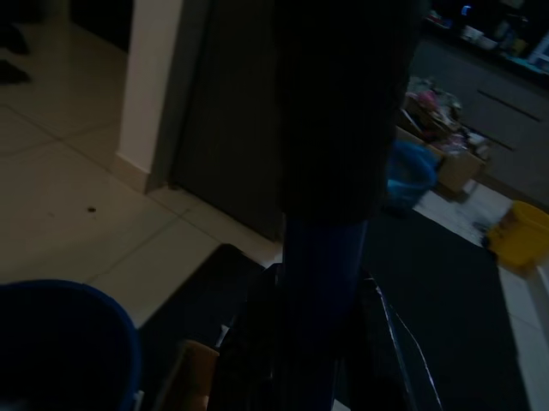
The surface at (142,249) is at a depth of 100.7 centimetres.
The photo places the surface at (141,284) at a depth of 92.5 centimetres.
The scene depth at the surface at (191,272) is 101.1 centimetres.
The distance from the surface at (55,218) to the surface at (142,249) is 25.5 centimetres.
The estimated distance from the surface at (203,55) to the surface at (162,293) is 68.6 centimetres.
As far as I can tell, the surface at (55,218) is 97.6 centimetres from the camera.
